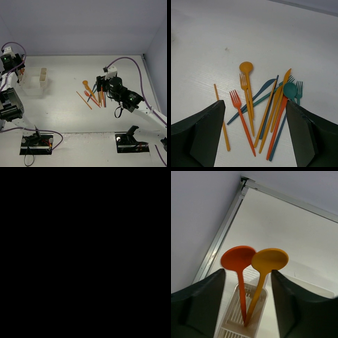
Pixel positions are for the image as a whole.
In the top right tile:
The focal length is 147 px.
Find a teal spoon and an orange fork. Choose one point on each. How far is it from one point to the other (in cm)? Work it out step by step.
Teal spoon: pixel (289, 90), depth ≈ 40.8 cm
Orange fork: pixel (236, 99), depth ≈ 40.7 cm
Gap across the image ≈ 15.0 cm
Depth gap = 40.8 - 40.7 = 0.1 cm
Total distance = √(gap across the image² + depth gap²) = √(15.0² + 0.1²) = 15.0 cm
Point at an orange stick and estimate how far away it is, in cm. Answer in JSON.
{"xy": [225, 135], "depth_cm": 37.4}
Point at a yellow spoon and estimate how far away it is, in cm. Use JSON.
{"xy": [246, 67], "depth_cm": 44.2}
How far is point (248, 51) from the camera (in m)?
0.470
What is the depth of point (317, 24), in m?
0.503
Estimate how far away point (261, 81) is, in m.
0.430
